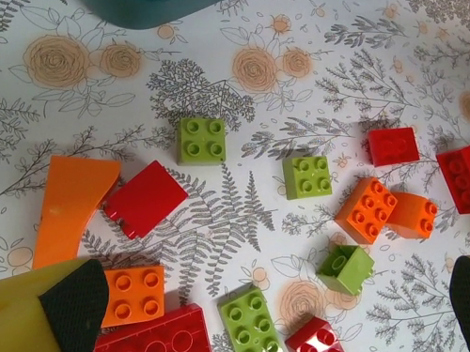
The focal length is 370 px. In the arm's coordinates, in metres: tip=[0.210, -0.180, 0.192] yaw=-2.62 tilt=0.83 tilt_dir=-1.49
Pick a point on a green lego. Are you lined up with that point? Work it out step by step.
Green lego: at (253, 328)
Going straight down, the gripper lands at: (169, 257)
Gap right in the picture ≈ 0.059 m
Gap up in the picture ≈ -0.049 m
Picture right, in the arm's axes = (cos(yaw), sin(yaw)) = (cos(-2.62), sin(-2.62)) = (-0.867, -0.498)
Picture up, in the arm's axes = (-sin(yaw), cos(yaw)) = (0.498, -0.867)
Move = gap right × picture right + gap up × picture up = 0.059 × (-0.867, -0.498) + (-0.049) × (0.498, -0.867) = (-0.076, 0.013) m
Target = tip + move = (0.210, -0.180) + (-0.076, 0.013) = (0.134, -0.167) m
Length of the move = √((-0.076)² + 0.013²) = 0.077 m
Lined up (within 0.02 m)? 0.077 ≥ 0.02, so no
